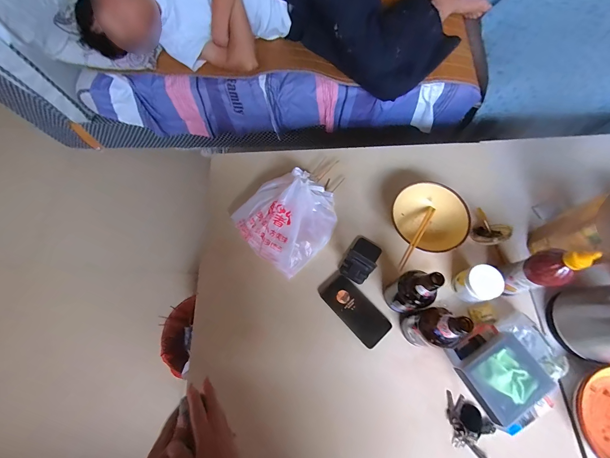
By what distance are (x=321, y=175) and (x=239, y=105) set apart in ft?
1.956

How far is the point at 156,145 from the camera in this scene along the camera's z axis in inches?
54.33

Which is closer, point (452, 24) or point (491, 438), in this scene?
point (491, 438)

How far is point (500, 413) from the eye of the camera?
510 millimetres

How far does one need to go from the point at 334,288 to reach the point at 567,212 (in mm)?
554

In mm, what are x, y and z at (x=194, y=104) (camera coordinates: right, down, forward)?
(-460, -514, 1155)

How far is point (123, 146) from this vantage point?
56.96 inches

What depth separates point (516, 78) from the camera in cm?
107.4

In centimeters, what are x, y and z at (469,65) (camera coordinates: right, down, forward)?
(66.8, -66.3, 115.6)

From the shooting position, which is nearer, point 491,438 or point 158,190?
point 491,438

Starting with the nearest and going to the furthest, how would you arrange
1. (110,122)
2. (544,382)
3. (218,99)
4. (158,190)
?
(544,382) → (218,99) → (110,122) → (158,190)

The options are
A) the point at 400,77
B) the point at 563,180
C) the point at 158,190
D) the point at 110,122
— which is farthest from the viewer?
the point at 158,190

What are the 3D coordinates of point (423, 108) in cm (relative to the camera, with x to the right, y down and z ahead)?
(47.0, -47.8, 112.4)

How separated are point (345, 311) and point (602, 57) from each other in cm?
128.5

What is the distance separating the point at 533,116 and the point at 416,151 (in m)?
0.722

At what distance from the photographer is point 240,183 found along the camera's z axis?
2.620ft

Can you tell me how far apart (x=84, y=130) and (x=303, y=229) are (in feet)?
4.342

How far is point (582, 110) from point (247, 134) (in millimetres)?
1413

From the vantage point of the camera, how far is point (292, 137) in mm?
1271

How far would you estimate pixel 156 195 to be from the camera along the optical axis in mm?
1631

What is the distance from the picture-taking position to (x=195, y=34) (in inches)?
41.91

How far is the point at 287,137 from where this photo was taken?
126.8 centimetres

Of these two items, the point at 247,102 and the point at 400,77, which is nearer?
the point at 400,77
